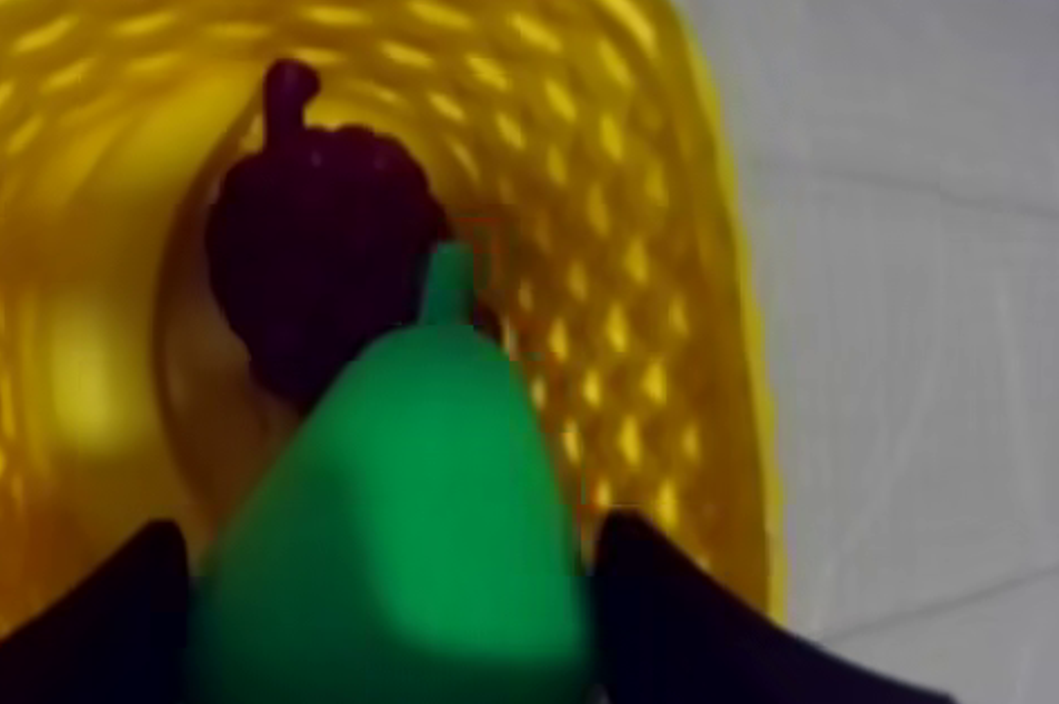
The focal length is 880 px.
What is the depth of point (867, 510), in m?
0.295
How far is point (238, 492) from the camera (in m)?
0.230
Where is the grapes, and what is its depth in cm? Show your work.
Location: (321, 234)
Edge pixels: (262, 387), (367, 129)
Size in pixels = √((367 − 262)² + (387 − 129)²) = 279 px
Physical size ≈ 6.9 cm
Depth = focal length × physical size ÷ size in pixels = 880 × 6.9 ÷ 279 = 21.8 cm
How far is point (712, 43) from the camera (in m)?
0.292
